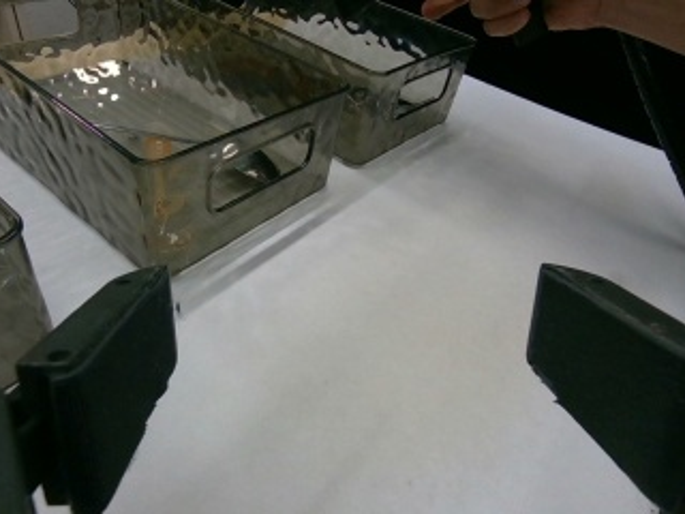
Euclidean distance the surface at column 454, row 300 to the surface at column 435, row 108: 21.0 centimeters
the surface at column 103, row 392 vs the surface at column 454, row 300 nearer camera: the surface at column 103, row 392
nearer of the surface at column 302, row 33 and the surface at column 390, row 148: the surface at column 390, row 148
the surface at column 245, row 333 to the surface at column 390, row 148 straight line: 22.0 centimeters
the surface at column 307, row 378 camera distance: 22.1 centimeters
the surface at column 435, row 108 z-depth: 41.6 centimeters
